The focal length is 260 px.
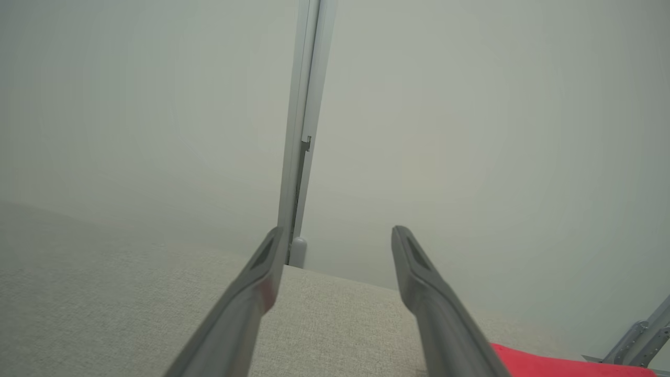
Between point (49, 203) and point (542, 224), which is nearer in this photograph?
point (542, 224)

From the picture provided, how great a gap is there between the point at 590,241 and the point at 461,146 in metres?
0.387

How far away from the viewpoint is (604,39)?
0.445 m

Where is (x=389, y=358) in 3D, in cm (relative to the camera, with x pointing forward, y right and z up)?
(25.8, 5.7, -15.2)

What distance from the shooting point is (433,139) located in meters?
0.549

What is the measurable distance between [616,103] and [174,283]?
32.22 inches

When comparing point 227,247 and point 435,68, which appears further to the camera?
point 227,247

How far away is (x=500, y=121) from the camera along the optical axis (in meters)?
0.519

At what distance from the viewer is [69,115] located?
63.4 centimetres

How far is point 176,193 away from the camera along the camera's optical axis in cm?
67.6

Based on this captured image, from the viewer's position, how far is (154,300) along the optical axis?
263 millimetres

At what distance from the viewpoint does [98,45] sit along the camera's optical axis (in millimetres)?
566

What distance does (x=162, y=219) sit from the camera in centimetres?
71.0

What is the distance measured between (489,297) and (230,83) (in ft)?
2.681

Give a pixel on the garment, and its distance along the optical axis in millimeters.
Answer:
(555, 363), 215 millimeters

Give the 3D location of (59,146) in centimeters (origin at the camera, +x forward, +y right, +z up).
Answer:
(67.0, -74.1, 16.7)

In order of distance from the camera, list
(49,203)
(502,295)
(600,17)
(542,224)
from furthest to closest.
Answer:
(49,203)
(502,295)
(542,224)
(600,17)

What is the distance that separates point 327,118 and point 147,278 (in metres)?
0.436
